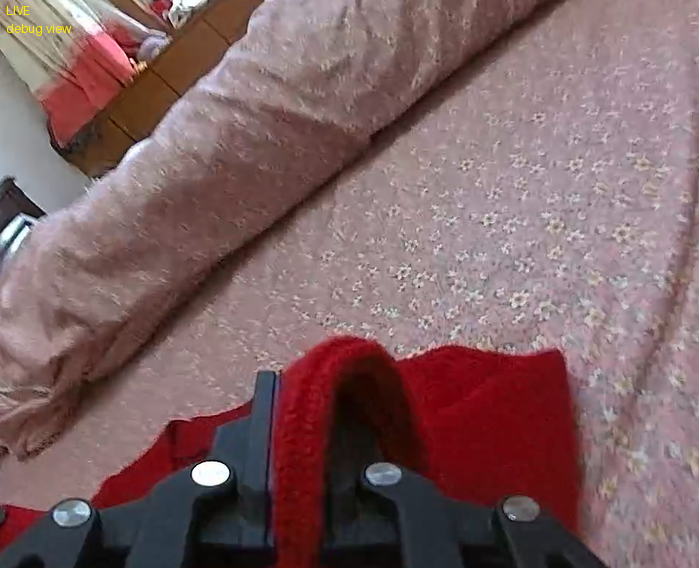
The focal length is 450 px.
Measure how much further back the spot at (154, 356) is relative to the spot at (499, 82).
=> The gap is 0.135 m.
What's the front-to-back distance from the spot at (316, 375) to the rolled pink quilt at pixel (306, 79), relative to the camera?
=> Around 0.298 m deeper.
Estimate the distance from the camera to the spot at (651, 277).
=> It's about 0.181 m away.
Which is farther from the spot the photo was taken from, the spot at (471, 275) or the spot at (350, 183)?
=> The spot at (350, 183) is the farther one.
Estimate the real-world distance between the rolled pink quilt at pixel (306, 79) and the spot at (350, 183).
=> It comes to 0.110 m.
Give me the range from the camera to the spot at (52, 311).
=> Somewhere near 0.484 m.
